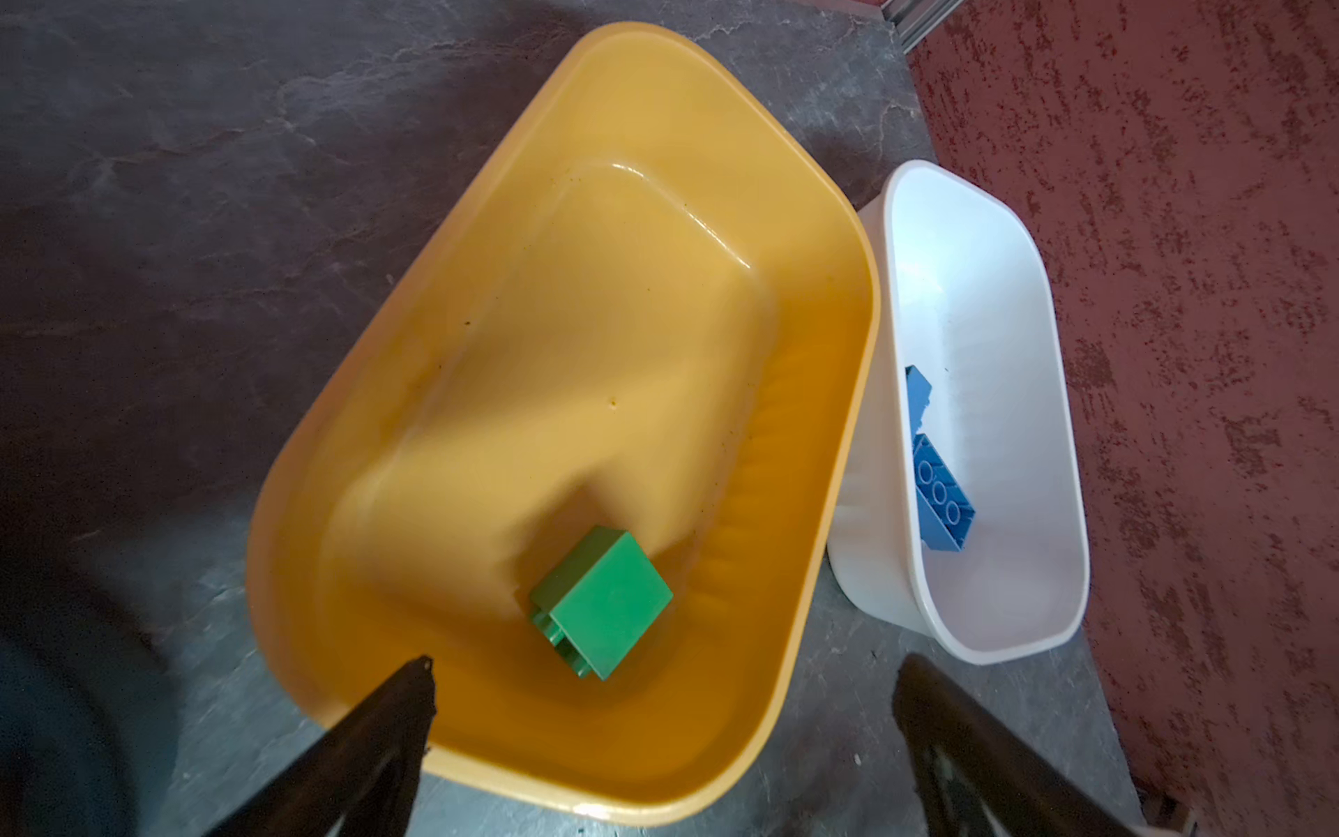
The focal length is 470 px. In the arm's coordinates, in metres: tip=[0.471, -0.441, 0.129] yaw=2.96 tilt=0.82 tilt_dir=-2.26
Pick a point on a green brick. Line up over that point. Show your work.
Green brick: at (602, 597)
Spot straight below the gripper: (553, 624)
Error right in the image ~ 0.017 m
Error up in the image ~ 0.008 m
Image right, in the arm's axes = (cos(yaw), sin(yaw)) = (cos(2.96), sin(2.96)) = (-0.984, 0.181)
Image up, in the arm's axes = (-sin(yaw), cos(yaw)) = (-0.181, -0.984)
Move = error right * image right + error up * image up = 0.017 * (-0.984, 0.181) + 0.008 * (-0.181, -0.984) = (-0.018, -0.005) m
New position = tip + move = (0.471, -0.441) + (-0.018, -0.005) = (0.453, -0.446) m
Length of the move = sqrt((-0.018)**2 + (-0.005)**2) = 0.019 m
Already lined up (within 0.02 m)? 0.019 < 0.02, so yes
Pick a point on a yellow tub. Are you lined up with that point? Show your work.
Yellow tub: at (607, 361)
Spot straight below the gripper: (553, 624)
Error right in the image ~ 0.026 m
Error up in the image ~ 0.101 m
Image right, in the arm's axes = (cos(yaw), sin(yaw)) = (cos(2.96), sin(2.96)) = (-0.984, 0.181)
Image up, in the arm's axes = (-sin(yaw), cos(yaw)) = (-0.181, -0.984)
Move = error right * image right + error up * image up = 0.026 * (-0.984, 0.181) + 0.101 * (-0.181, -0.984) = (-0.044, -0.095) m
New position = tip + move = (0.471, -0.441) + (-0.044, -0.095) = (0.427, -0.536) m
Length of the move = sqrt((-0.044)**2 + (-0.095)**2) = 0.105 m
Lined up (within 0.02 m)? 0.105 >= 0.02, so no
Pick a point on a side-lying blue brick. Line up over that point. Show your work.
Side-lying blue brick: at (946, 510)
Spot straight below the gripper: (553, 624)
Error right in the image ~ 0.239 m
Error up in the image ~ 0.041 m
Image right, in the arm's axes = (cos(yaw), sin(yaw)) = (cos(2.96), sin(2.96)) = (-0.984, 0.181)
Image up, in the arm's axes = (-sin(yaw), cos(yaw)) = (-0.181, -0.984)
Move = error right * image right + error up * image up = 0.239 * (-0.984, 0.181) + 0.041 * (-0.181, -0.984) = (-0.243, 0.003) m
New position = tip + move = (0.471, -0.441) + (-0.243, 0.003) = (0.228, -0.438) m
Length of the move = sqrt((-0.243)**2 + 0.003**2) = 0.243 m
Already lined up (within 0.02 m)? 0.243 >= 0.02, so no
